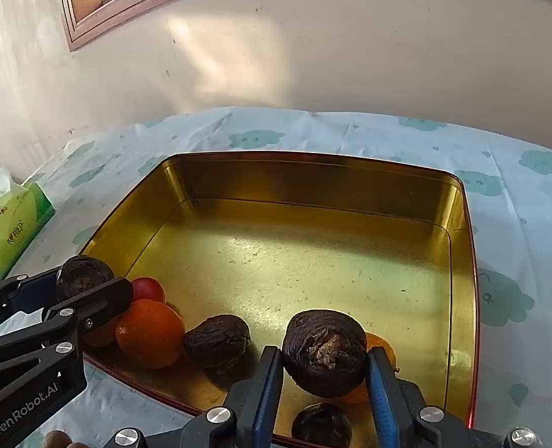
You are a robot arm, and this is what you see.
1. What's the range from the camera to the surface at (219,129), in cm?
39.6 cm
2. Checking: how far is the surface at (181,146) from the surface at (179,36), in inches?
12.4 in
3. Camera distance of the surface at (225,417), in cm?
7.1 cm
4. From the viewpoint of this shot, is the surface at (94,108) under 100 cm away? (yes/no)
yes
